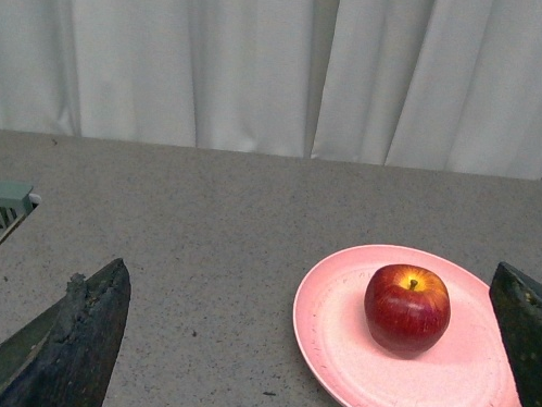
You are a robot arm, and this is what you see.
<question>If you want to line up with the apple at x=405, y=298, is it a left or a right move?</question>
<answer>Right.</answer>
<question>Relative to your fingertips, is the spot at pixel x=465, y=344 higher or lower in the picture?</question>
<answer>Lower.</answer>
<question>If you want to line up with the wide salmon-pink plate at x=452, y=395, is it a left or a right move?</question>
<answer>Right.</answer>
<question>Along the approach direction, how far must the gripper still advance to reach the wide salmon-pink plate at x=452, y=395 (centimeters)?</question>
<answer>16.1 cm.</answer>
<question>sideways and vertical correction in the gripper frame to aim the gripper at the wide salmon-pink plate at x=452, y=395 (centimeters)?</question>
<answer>Right: 15.4 cm, then down: 27.5 cm.</answer>
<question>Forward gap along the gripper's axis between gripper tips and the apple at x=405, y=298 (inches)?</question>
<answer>8.1 in.</answer>
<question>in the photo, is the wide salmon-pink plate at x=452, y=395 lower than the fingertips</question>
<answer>Yes.</answer>
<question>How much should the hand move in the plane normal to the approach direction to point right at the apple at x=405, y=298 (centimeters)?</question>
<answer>Right: 11.3 cm, then down: 20.3 cm.</answer>
